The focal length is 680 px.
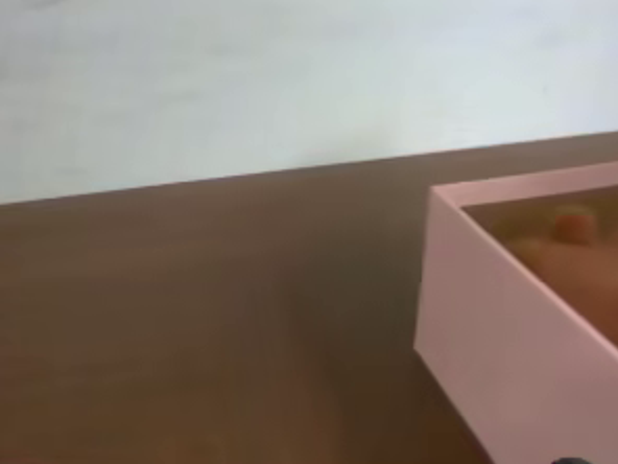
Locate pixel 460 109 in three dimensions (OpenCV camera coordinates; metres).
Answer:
(0.140, -0.115, 0.670)

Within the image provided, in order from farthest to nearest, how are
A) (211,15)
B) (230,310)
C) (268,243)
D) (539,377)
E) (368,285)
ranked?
(211,15) > (268,243) > (368,285) > (230,310) > (539,377)

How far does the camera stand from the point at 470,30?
2.094 feet

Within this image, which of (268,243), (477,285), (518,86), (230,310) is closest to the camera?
(477,285)

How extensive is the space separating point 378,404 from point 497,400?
2.59 inches

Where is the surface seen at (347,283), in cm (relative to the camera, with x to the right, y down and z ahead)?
(2.4, 3.5, 46.7)

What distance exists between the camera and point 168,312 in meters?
0.436

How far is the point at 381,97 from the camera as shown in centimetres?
64.3

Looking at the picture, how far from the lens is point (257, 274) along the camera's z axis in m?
0.476

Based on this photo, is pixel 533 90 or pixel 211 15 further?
pixel 533 90

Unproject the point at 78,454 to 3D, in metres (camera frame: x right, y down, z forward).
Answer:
(-0.116, 0.111, 0.324)

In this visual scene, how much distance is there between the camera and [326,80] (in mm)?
622

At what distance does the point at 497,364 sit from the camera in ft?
1.026

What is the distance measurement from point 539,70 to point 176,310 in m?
0.433

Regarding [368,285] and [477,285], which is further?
[368,285]

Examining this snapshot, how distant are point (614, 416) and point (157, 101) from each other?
0.456 metres

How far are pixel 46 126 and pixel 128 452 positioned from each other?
347 millimetres

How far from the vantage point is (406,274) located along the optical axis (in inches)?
18.70

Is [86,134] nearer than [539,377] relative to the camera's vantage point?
No

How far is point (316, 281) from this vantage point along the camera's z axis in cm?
46.7

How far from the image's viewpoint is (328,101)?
0.630 m

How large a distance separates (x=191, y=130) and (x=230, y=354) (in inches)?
10.81

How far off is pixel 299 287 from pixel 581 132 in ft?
1.307
